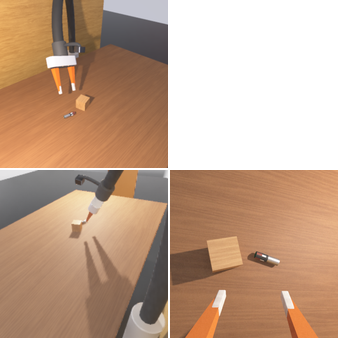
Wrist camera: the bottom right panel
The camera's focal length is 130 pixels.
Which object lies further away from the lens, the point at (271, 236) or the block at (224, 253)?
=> the point at (271, 236)
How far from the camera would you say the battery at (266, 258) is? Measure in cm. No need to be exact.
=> 26 cm
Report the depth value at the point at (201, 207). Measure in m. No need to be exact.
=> 0.25 m
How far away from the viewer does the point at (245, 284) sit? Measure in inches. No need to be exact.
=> 10 in
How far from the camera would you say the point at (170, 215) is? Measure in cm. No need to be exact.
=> 23 cm
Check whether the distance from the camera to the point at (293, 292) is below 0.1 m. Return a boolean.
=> false
